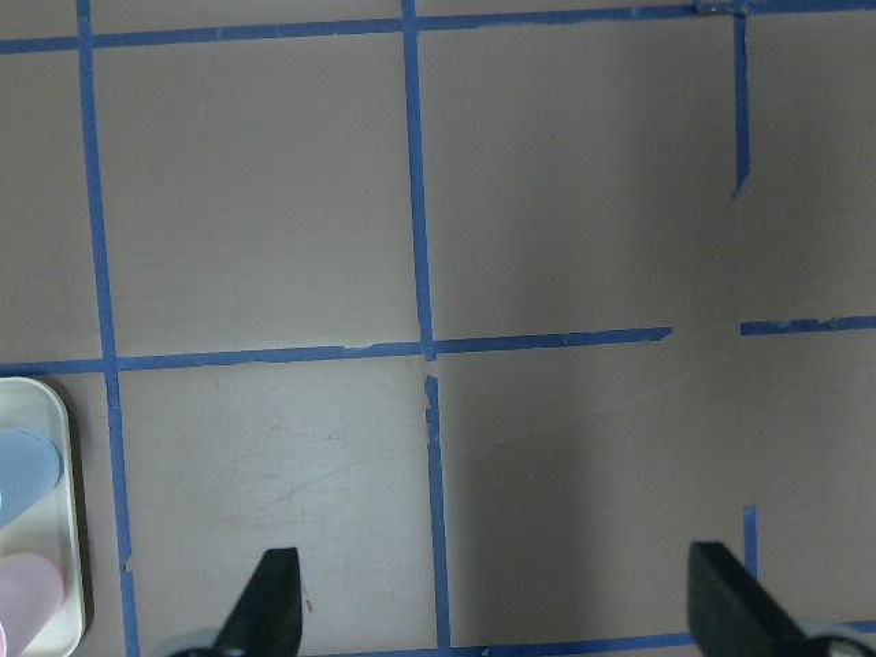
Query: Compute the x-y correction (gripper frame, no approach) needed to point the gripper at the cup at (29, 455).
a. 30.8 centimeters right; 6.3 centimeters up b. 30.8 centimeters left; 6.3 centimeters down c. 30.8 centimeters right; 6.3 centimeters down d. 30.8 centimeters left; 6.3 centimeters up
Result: b
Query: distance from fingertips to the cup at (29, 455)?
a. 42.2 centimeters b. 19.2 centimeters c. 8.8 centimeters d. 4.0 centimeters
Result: a
